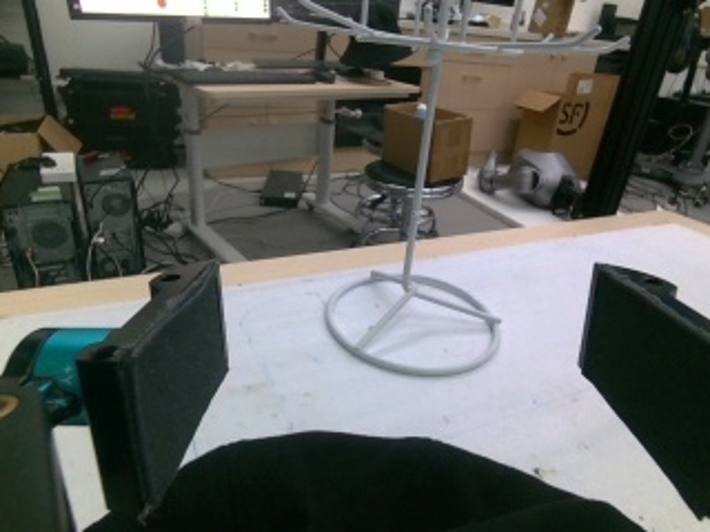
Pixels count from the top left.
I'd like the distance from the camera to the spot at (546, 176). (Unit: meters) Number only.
2.44
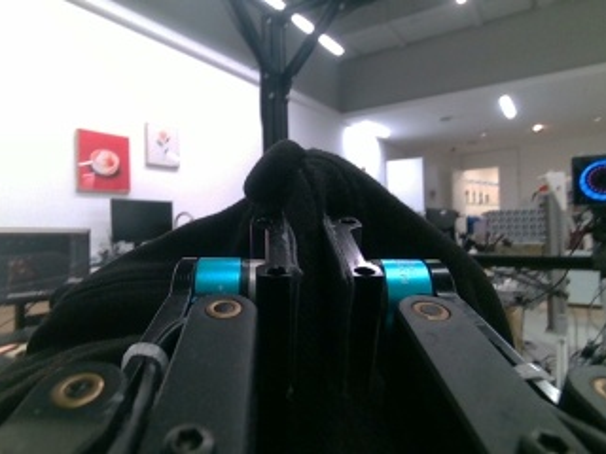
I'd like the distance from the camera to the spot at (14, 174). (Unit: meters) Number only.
2.69
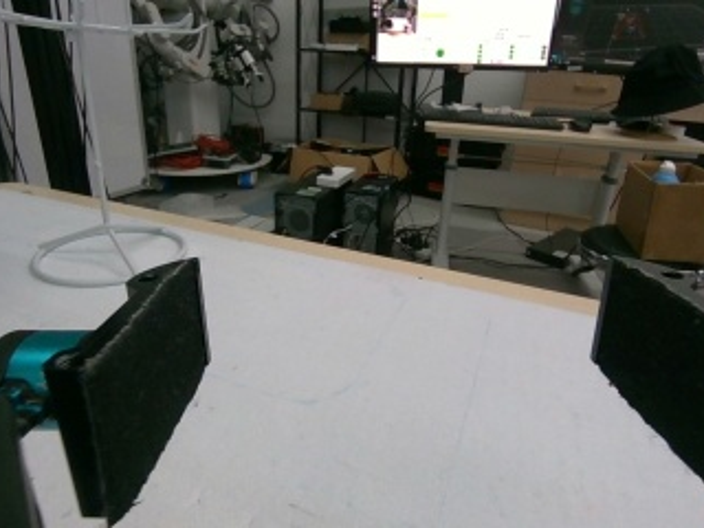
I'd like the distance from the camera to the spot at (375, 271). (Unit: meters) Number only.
0.46
